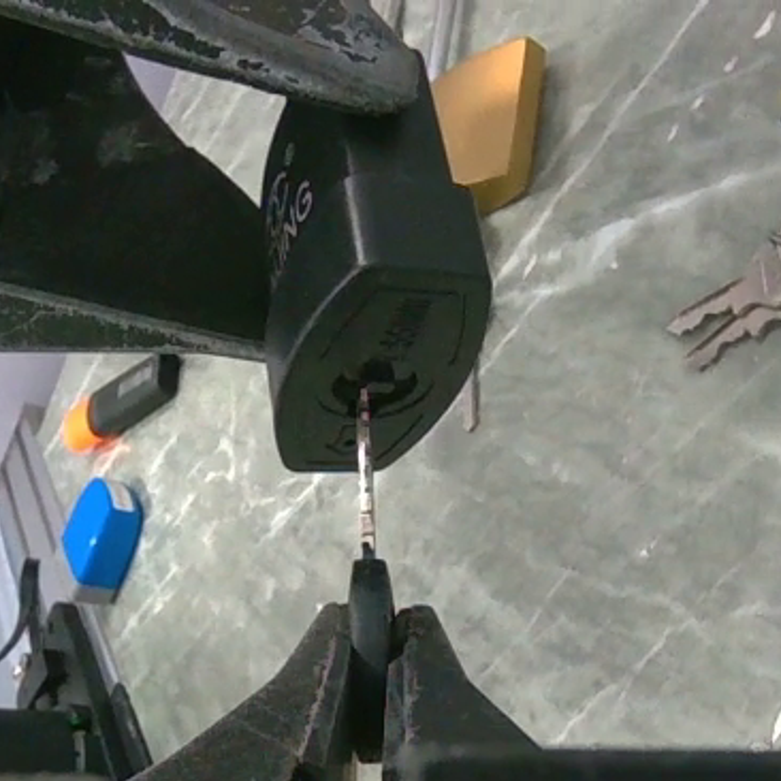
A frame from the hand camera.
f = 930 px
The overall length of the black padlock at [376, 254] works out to 2.1 inches.
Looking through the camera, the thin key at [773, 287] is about 7.8 inches away.
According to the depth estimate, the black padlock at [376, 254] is 4.9 inches from the camera.
